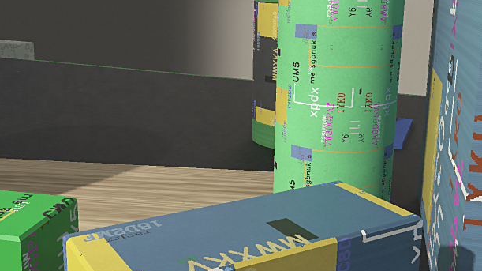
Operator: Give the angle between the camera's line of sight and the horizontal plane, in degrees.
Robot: Around 15°
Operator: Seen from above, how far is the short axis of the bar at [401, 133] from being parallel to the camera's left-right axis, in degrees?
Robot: Around 21°
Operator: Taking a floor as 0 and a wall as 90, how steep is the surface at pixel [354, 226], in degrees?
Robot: Around 0°
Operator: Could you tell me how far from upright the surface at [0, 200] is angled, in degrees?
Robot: Around 90°
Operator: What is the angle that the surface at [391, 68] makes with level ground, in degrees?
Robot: Around 90°
